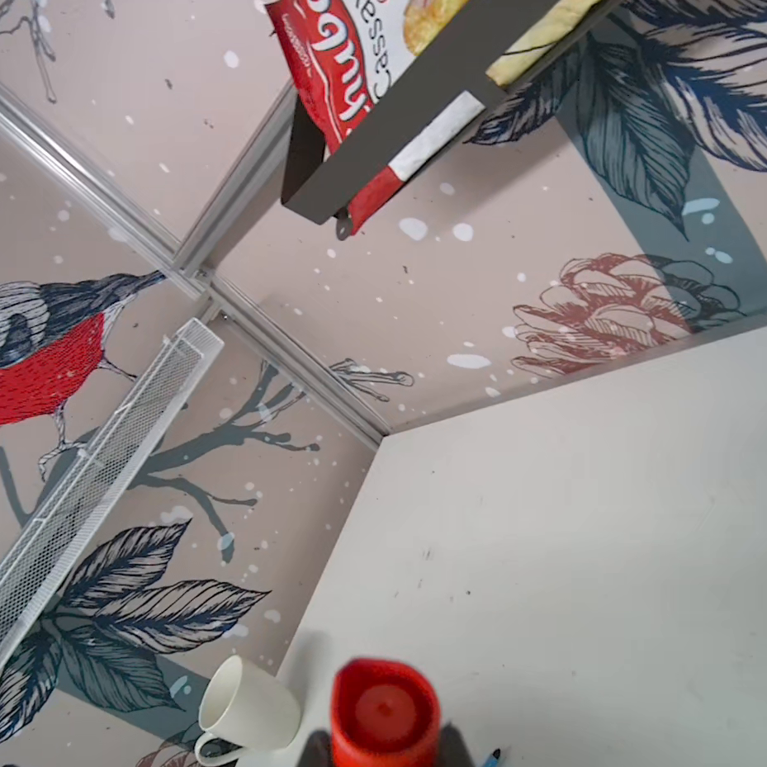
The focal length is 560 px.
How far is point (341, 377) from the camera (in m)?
0.954
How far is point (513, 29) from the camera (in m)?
0.304
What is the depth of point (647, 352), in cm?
63.3
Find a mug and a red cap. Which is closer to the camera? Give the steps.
Mug: at (251, 712), depth ≈ 64.3 cm
Red cap: at (383, 698), depth ≈ 7.4 cm
Comparison: 7.4 < 64.3
Closer to the camera: red cap
